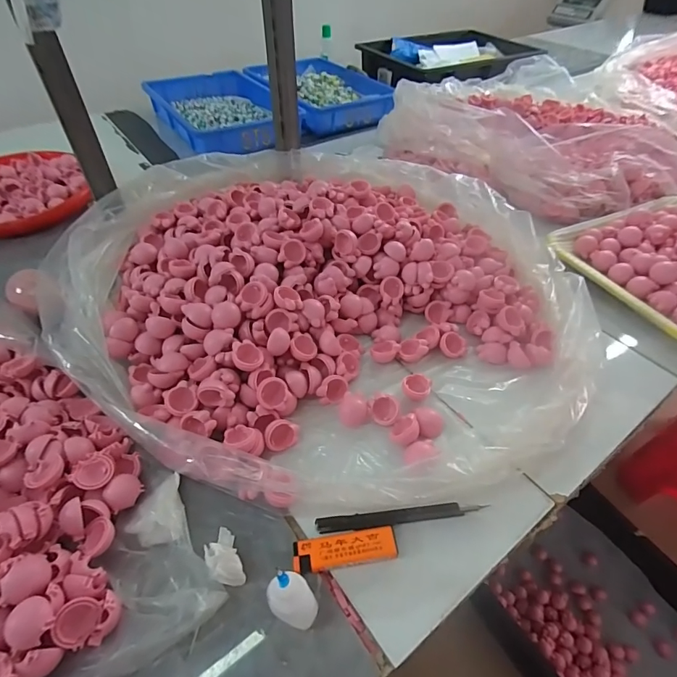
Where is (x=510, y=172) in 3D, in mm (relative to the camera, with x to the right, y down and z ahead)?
(290, -281, 704)

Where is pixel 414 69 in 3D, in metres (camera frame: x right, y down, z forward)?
(0.191, -0.678, 1.054)

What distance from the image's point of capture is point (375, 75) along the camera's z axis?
1.116 metres

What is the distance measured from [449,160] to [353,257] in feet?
1.193

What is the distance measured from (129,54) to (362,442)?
1531 mm

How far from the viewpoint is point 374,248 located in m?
0.501

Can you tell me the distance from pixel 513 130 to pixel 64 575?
2.698 feet

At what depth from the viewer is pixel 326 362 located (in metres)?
0.434

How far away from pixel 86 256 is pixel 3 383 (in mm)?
155

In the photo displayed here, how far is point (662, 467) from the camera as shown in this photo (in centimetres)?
107.4

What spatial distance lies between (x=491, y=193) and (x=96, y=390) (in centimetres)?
53.7

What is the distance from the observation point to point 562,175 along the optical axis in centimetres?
67.9

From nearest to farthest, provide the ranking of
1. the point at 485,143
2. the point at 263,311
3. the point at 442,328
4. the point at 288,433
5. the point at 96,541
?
1. the point at 96,541
2. the point at 288,433
3. the point at 263,311
4. the point at 442,328
5. the point at 485,143

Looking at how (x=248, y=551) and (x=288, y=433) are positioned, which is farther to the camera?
(x=288, y=433)

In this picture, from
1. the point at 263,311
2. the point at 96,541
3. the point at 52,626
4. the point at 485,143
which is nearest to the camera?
the point at 52,626

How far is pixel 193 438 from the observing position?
0.375m

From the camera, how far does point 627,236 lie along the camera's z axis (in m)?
0.596

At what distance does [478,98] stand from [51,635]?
3.417ft

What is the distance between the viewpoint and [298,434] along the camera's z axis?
0.403 meters

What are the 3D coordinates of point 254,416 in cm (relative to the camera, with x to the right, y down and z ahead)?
(-7.9, 7.3, 39.0)

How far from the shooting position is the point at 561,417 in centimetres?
38.5

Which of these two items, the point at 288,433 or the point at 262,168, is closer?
the point at 288,433
